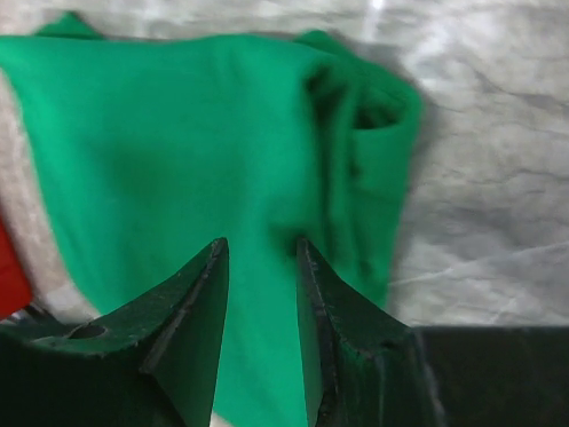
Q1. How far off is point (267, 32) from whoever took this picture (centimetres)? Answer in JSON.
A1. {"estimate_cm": 15.7}

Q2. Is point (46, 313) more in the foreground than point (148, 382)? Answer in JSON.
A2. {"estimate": false}

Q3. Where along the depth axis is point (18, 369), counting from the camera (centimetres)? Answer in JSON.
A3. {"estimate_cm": 3.7}

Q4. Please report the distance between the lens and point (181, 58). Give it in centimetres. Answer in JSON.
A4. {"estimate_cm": 16.8}

